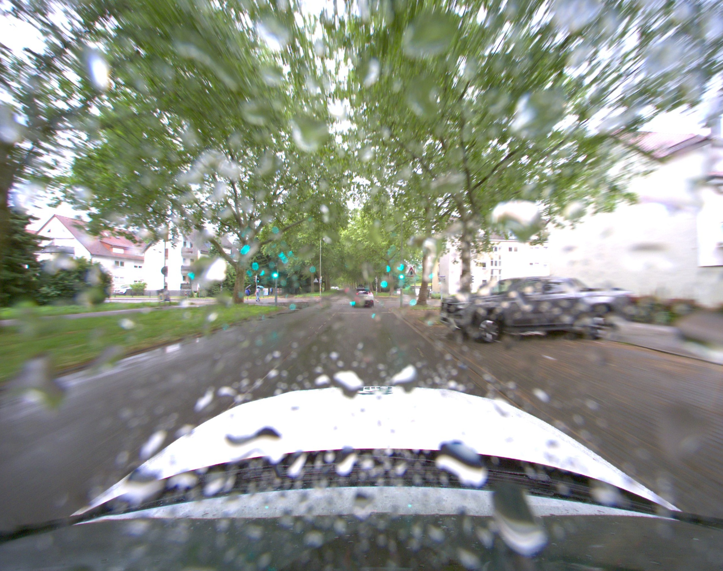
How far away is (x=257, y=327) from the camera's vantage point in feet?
35.0

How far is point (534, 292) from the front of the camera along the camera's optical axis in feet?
25.0

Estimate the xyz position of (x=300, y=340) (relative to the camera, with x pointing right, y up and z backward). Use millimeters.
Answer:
(-1975, -1646, -8054)

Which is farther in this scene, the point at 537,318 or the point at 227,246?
the point at 227,246

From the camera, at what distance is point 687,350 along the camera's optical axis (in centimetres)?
601

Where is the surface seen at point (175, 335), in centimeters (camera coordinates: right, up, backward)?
(-589, -158, -834)

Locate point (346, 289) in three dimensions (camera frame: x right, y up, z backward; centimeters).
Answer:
(-160, -47, -2128)

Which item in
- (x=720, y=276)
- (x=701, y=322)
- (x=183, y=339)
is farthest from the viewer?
(x=720, y=276)

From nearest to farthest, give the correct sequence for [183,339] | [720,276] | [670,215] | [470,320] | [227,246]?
1. [470,320]
2. [183,339]
3. [720,276]
4. [670,215]
5. [227,246]

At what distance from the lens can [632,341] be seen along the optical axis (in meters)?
6.78

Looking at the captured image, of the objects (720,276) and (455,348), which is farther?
(720,276)

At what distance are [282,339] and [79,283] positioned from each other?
80.1ft

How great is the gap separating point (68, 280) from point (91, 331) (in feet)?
63.1

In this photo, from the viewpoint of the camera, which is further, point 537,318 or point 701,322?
point 701,322

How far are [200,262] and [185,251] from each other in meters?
2.86

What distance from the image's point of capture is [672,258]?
49.5ft

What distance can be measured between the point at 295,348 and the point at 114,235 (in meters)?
22.6

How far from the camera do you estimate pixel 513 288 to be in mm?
7543

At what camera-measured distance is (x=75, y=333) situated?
7888mm

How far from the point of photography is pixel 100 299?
75.7 feet

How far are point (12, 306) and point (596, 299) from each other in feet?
105

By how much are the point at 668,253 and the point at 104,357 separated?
2482 centimetres

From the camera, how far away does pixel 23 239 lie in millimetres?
19260
